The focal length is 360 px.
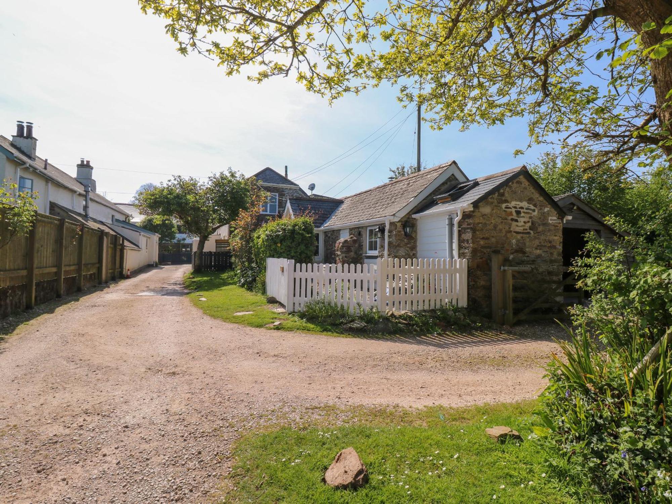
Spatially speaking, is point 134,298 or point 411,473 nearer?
point 411,473

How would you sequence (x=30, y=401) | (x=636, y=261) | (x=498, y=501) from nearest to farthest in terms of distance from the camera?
(x=498, y=501)
(x=636, y=261)
(x=30, y=401)

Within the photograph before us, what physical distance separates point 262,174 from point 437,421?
97.7 ft

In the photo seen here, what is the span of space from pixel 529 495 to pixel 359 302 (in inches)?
264

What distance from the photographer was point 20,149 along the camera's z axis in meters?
19.6

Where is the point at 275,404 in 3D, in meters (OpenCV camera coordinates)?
(-0.73, 1.83, 4.27)

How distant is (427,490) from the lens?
8.71ft

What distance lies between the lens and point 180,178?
23.9 m

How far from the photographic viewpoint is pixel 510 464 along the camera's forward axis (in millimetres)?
2945

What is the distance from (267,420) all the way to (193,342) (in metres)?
3.99

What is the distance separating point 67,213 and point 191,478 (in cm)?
2106

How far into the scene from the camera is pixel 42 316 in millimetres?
8977

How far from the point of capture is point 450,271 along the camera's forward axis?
987 cm

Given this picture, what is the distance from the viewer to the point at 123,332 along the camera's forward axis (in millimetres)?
7910

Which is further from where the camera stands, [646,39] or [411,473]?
[646,39]

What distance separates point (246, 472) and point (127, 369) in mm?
3555

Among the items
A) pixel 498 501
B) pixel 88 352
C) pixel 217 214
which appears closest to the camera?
pixel 498 501

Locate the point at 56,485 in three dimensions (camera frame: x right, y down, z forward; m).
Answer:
(-2.17, 1.82, 2.76)

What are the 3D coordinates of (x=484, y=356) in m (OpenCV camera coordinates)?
(2.80, 1.98, 6.71)

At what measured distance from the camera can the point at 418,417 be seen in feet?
12.9

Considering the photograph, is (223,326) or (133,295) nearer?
(223,326)

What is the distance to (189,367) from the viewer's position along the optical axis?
18.5 feet

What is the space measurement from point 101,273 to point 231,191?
8964 millimetres
